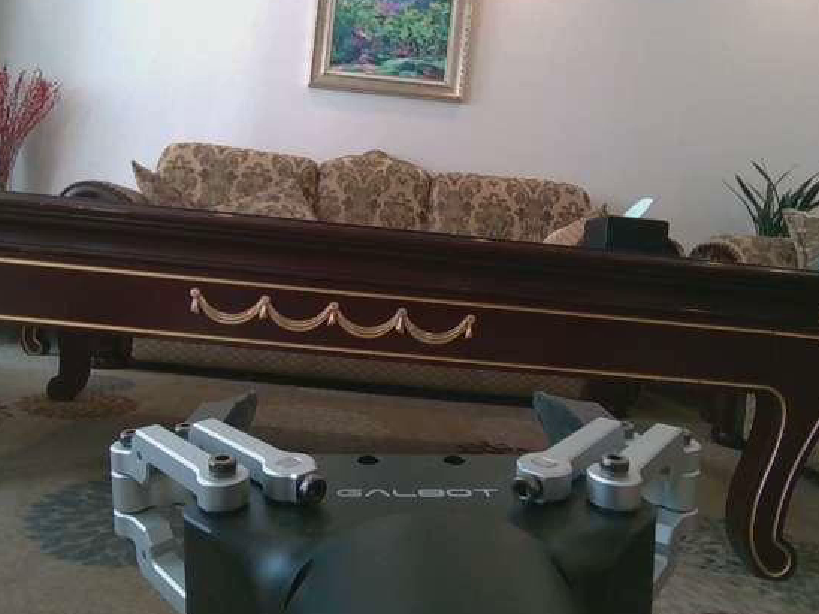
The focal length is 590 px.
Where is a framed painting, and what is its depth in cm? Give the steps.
Pixel: (393, 27)
Endpoints: (317, 23), (467, 39)
Size in pixels = √((467 − 317)² + (39 − 23)²) = 151 px
Actual size ≈ 78.4 cm
Distance from the camera = focal length × actual size ÷ size in pixels = 590 × 78.4 ÷ 151 = 306.3 cm
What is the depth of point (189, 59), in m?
3.032
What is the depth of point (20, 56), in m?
3.016
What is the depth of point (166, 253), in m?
0.930
